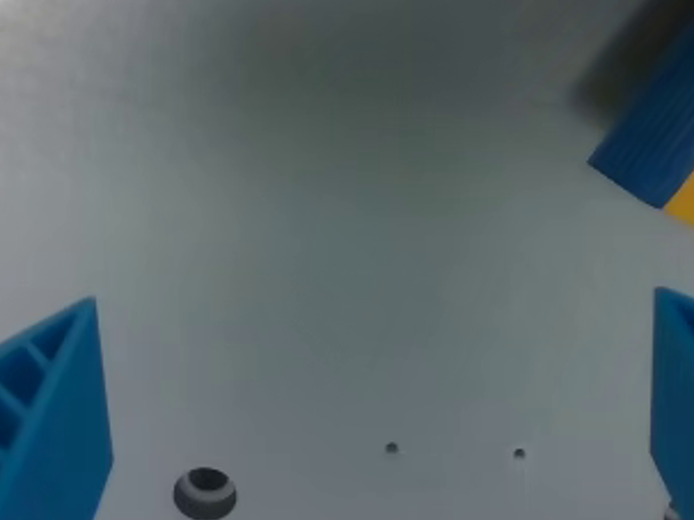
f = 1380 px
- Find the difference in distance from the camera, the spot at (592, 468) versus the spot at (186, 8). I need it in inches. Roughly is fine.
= 3
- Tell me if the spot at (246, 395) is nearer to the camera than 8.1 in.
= no
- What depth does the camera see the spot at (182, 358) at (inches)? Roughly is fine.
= 18
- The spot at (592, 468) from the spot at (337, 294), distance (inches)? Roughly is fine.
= 4
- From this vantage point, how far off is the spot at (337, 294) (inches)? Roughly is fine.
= 18
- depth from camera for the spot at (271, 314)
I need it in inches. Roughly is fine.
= 18
